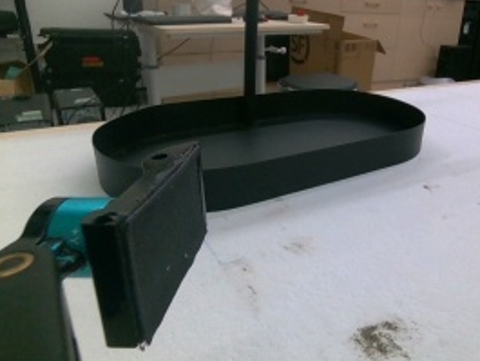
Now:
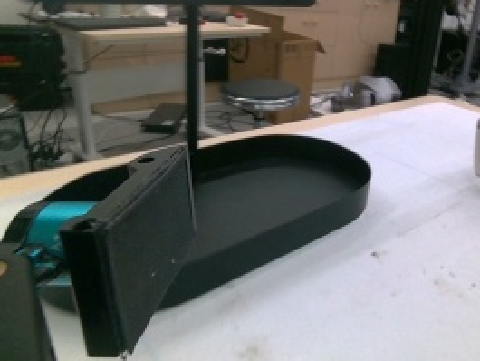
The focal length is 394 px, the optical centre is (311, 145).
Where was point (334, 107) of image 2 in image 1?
hidden
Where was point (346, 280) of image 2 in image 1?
[396, 203]
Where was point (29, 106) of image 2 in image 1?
[109, 99]
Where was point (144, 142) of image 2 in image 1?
hidden
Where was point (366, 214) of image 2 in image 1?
[420, 158]
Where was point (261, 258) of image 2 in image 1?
[311, 178]
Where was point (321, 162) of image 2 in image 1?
[375, 117]
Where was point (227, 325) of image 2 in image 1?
[275, 226]
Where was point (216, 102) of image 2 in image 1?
hidden
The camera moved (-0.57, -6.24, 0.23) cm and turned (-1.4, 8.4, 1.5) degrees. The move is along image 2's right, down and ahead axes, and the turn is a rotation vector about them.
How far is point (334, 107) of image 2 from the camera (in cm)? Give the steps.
Match in image 1: hidden, so can't triangulate
Depth by eye ≈ 273.8 cm
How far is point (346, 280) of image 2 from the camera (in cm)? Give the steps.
Match in image 1: (396, 203)
Lens distortion: small
Without the rotation = (396, 203) rotated by (1.4, -8.4, -1.5) degrees = (338, 191)
Shift in y = 191 − 280 = -89 px
Pixels from centre = 191 − 145 = 46 px
Depth = (focal length × move down − pixels from centre × move ahead) ÷ shift = (394 × (-6.24) − 46 × 0.23) ÷ (-89) = (-2458.56 − 10.58) ÷ (-89) = -2469.14 ÷ (-89) = 27.7 cm
